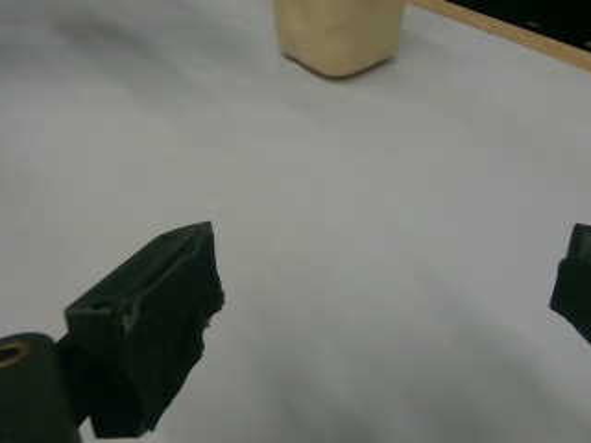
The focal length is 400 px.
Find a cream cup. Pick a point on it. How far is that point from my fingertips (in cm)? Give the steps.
Where the fingertips would meet: at (378, 244), depth ≈ 11.2 cm
Cream cup: at (340, 34), depth ≈ 28.5 cm
Forward = object depth - fingertip depth = 28.5 - 11.2 = 17.3 cm
Right of the fingertips ≈ -1.3 cm
Down from the fingertips ≈ -14.0 cm
Total distance = √(forward² + right² + down²) = √(17.3² + (-1.3)² + (-14.0)²) = 22.3 cm
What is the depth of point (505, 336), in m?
0.174
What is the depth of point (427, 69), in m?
0.339
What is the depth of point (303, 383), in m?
0.156
